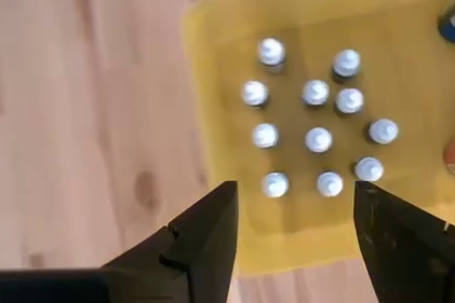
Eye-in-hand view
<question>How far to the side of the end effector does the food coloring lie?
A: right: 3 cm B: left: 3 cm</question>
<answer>A</answer>
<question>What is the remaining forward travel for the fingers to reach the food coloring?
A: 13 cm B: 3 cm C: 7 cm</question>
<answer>A</answer>
